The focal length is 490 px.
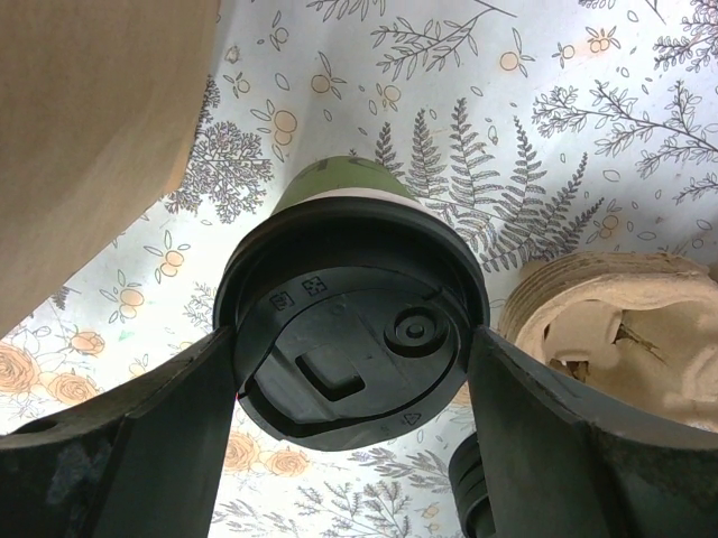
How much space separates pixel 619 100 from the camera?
237 millimetres

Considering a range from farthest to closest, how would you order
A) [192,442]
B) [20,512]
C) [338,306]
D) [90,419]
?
[338,306]
[192,442]
[90,419]
[20,512]

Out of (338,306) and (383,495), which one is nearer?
(338,306)

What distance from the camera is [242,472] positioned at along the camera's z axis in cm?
33.9

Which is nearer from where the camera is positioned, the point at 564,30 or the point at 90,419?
the point at 90,419

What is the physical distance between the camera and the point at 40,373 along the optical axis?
0.29 metres

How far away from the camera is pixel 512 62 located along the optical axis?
22.7 cm

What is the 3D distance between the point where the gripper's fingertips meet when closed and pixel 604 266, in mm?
129

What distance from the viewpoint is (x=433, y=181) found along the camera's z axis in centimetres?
25.0

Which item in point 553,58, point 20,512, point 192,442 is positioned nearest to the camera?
point 20,512

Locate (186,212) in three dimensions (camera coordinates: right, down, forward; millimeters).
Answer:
(-89, -29, 250)

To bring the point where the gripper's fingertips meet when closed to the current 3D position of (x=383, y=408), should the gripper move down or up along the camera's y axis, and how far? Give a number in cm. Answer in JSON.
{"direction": "down", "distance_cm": 2.5}

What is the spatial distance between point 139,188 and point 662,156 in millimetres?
250

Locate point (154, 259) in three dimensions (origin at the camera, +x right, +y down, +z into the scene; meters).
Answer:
(-0.111, -0.005, 0.262)

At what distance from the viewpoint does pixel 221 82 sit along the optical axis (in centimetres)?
22.3

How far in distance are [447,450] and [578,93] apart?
0.789 ft

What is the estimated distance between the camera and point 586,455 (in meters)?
0.07

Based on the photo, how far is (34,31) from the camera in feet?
0.23

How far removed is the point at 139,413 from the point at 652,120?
26.4 cm

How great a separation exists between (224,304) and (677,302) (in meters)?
0.21

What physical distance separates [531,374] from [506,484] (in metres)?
0.02

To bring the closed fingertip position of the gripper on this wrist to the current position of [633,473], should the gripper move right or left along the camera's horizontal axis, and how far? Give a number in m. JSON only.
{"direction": "right", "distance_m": 0.033}

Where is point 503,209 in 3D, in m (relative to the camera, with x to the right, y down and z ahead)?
(0.077, -0.032, 0.260)

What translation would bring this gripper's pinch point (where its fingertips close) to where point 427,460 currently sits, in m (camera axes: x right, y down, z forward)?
(0.051, 0.116, 0.194)

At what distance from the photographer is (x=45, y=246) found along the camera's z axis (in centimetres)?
11.2

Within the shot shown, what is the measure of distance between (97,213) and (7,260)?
0.04 metres

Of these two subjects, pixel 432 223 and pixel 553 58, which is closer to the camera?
pixel 432 223
